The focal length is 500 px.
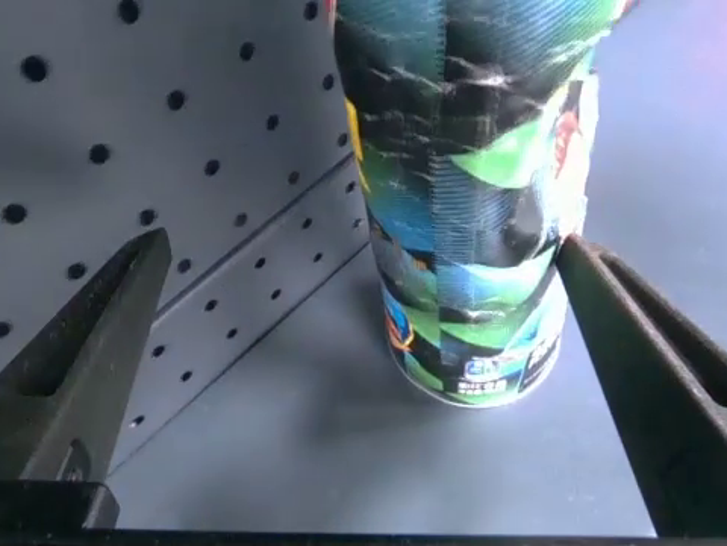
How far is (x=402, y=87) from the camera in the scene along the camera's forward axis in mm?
89

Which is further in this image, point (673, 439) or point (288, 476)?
point (288, 476)

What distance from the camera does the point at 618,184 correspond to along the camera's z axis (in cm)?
24.5

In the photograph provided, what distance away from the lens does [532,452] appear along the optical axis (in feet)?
0.592

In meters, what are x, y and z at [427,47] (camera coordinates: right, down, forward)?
(0.010, -0.037, 0.082)

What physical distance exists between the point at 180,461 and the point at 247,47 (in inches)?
5.89

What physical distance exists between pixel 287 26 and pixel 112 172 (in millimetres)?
62

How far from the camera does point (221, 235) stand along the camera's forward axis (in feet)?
0.535

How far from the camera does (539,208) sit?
11.0 cm

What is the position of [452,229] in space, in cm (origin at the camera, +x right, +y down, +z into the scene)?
(1.9, -1.0, 11.2)

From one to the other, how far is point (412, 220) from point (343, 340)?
4.16 inches

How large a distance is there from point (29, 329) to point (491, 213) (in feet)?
0.408

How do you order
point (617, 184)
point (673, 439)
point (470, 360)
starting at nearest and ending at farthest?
1. point (673, 439)
2. point (470, 360)
3. point (617, 184)

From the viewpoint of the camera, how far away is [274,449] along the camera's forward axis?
0.612ft

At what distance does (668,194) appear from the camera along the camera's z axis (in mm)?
240

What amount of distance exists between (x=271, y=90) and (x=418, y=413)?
127mm

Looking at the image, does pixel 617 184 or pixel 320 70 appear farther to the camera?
pixel 617 184

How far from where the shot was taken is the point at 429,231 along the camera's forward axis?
114 mm

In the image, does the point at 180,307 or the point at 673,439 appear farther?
the point at 180,307

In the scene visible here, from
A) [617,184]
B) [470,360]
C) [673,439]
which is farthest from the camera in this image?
[617,184]

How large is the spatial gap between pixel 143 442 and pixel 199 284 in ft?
0.239

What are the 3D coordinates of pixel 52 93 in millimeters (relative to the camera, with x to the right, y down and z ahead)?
(-68, -39, 102)

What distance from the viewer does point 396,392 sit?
0.645ft
